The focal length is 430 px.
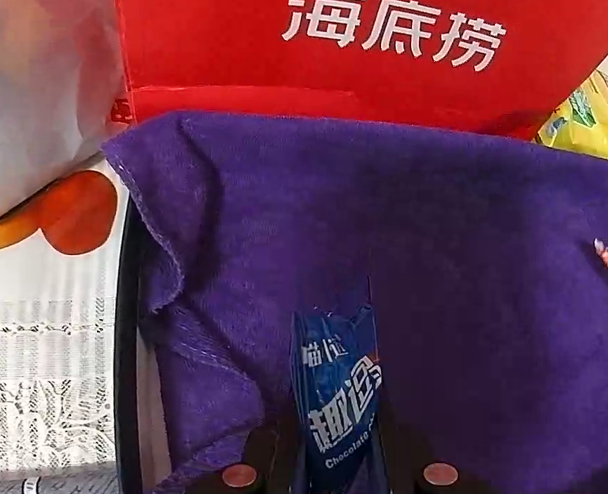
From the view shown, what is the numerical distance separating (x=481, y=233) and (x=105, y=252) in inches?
7.34

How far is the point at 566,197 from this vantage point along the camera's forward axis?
0.767 ft

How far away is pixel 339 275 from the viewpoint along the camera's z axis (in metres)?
0.190

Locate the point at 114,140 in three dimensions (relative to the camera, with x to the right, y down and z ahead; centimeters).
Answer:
(-8.0, -4.5, 16.6)

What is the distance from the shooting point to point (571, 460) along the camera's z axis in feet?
0.511

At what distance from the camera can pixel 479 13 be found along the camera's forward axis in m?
0.151

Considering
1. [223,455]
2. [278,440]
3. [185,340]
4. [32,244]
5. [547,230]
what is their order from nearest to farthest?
[278,440], [223,455], [185,340], [32,244], [547,230]

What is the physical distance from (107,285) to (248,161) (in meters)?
0.085

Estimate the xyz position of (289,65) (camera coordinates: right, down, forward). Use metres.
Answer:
(-0.007, -0.077, 0.173)

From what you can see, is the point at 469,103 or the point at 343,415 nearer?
the point at 343,415

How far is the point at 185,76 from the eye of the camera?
0.559 feet

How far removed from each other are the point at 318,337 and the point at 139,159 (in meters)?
0.112

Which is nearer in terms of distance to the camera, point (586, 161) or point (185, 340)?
point (185, 340)

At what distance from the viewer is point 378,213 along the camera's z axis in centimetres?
21.0

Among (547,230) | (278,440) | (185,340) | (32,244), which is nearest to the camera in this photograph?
(278,440)

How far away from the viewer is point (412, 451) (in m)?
0.082

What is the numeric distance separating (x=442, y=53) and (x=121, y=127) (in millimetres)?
166

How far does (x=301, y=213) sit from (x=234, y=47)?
0.270ft

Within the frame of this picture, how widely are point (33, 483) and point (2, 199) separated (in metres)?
0.128

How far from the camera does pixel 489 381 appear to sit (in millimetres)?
174

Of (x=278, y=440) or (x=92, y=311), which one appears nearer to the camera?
(x=278, y=440)

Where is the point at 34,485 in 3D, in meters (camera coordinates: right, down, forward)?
(-0.101, 0.083, 0.117)

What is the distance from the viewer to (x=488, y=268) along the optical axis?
204mm
